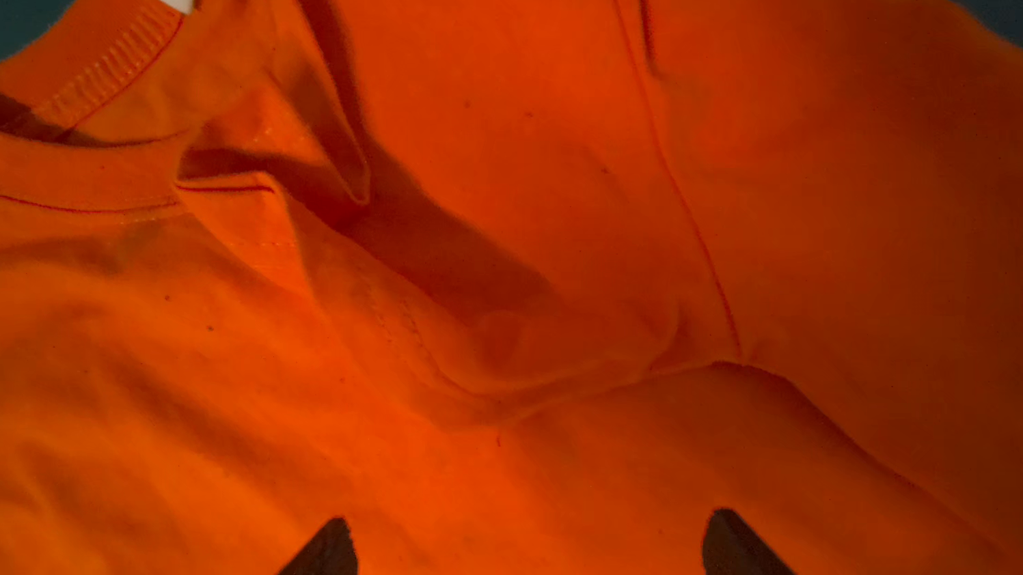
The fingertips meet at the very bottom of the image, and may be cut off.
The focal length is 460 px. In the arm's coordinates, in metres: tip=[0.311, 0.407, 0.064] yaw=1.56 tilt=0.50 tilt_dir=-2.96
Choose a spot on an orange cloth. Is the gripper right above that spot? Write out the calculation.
Orange cloth: pixel (410, 243)
Spot straight below the gripper: (529, 469)
Gap right in the image ≈ -0.036 m
Gap up in the image ≈ 0.064 m
Image right, in the arm's axes = (cos(yaw), sin(yaw)) = (cos(1.56), sin(1.56)) = (0.011, 1.000)
Image up, in the arm's axes = (-sin(yaw), cos(yaw)) = (-1.000, 0.011)
Move = gap right * image right + gap up * image up = -0.036 * (0.011, 1.000) + 0.064 * (-1.000, 0.011) = (-0.064, -0.035) m
Goal = tip + move = (0.311, 0.407) + (-0.064, -0.035) = (0.247, 0.372) m
Length of the move = sqrt((-0.064)^2 + (-0.035)^2) = 0.073 m
Lined up (within 0.02 m)? 0.073 >= 0.02, so no
